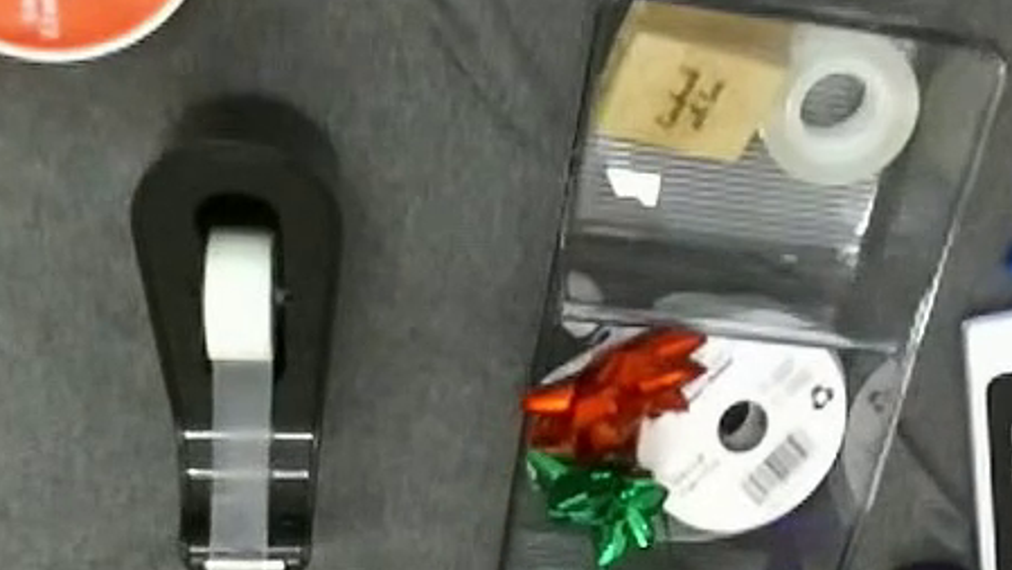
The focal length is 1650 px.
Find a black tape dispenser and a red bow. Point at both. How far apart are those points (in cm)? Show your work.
Black tape dispenser: at (312, 307), depth ≈ 52.7 cm
Red bow: at (618, 390), depth ≈ 55.9 cm
Offset in the image plane ≈ 10.0 cm
Depth offset = 55.9 − 52.7 = 3.2 cm
Straight-line distance = √(offset in the image plane² + depth offset²) = √(10.0² + 3.2²) = 10.5 cm
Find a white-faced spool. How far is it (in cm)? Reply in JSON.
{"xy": [810, 408], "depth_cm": 59.7}
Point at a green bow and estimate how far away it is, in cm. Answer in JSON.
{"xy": [600, 505], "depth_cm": 58.8}
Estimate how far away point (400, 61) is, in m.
0.540
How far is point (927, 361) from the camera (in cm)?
62.9
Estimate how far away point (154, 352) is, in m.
0.589
